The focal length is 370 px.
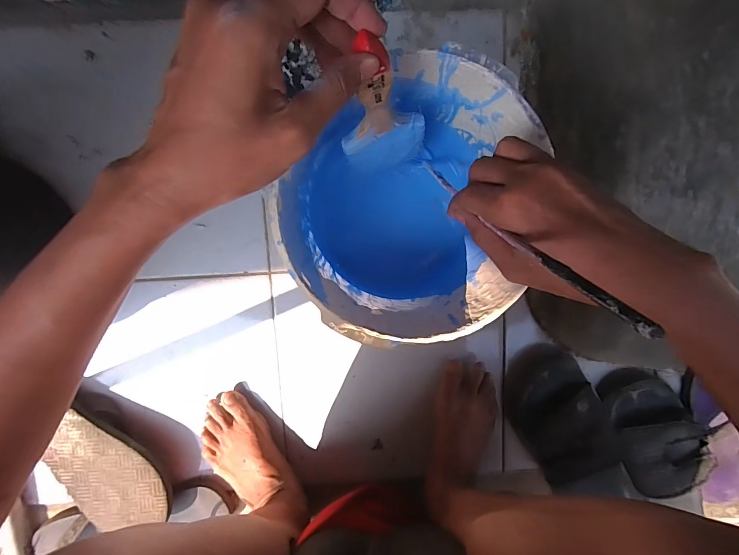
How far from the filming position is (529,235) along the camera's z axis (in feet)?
0.66

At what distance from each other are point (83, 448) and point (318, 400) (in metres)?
0.29

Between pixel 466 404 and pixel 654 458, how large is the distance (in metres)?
0.24

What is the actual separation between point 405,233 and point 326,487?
1.180 feet

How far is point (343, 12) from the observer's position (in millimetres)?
171

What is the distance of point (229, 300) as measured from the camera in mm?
469

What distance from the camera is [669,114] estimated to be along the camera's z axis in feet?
1.21

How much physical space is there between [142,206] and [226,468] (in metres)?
0.43

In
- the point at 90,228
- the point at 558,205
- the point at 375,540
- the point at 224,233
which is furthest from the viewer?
the point at 224,233

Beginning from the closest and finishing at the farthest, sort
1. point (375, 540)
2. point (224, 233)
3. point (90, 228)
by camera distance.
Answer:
point (90, 228)
point (375, 540)
point (224, 233)

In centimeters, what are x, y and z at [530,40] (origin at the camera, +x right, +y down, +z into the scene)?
(18.9, -28.0, 43.3)

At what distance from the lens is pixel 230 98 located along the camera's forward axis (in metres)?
0.15

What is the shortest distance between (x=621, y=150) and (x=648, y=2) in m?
0.14

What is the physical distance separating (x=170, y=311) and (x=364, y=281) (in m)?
0.25

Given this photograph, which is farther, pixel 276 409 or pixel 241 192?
pixel 276 409

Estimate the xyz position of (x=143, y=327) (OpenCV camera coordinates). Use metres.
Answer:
(-0.288, 0.063, 0.468)

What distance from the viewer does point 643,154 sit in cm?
37.6

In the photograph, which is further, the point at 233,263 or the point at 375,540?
the point at 233,263

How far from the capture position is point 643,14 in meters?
0.36

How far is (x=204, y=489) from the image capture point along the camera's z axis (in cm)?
49.8

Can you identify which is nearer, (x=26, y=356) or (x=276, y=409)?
(x=26, y=356)

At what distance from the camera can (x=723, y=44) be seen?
0.36m

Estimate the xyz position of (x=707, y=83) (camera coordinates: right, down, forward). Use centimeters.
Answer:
(33.5, -19.2, 36.4)
